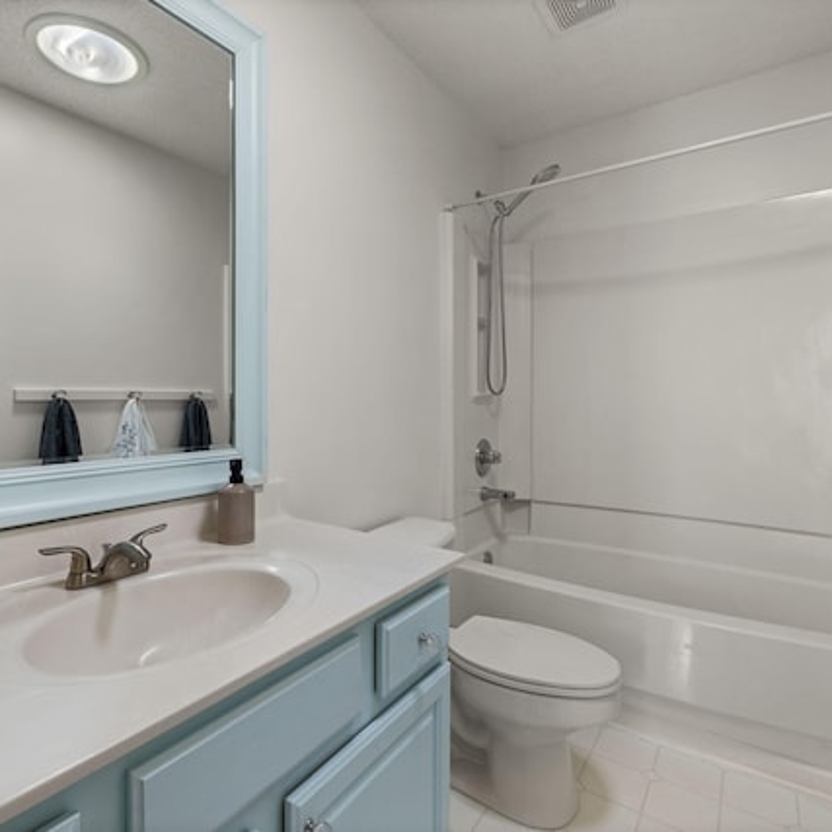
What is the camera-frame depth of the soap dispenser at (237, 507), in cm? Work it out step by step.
Edge pixels: (235, 458), (235, 545)
True span parallel to the image plane ≈ 18.7 cm
Apparent span = 545 - 458 = 87 px
Focal length ≈ 510 px
Depth = focal length × true span / apparent span = 510 × 18.7 / 87 = 109.6 cm
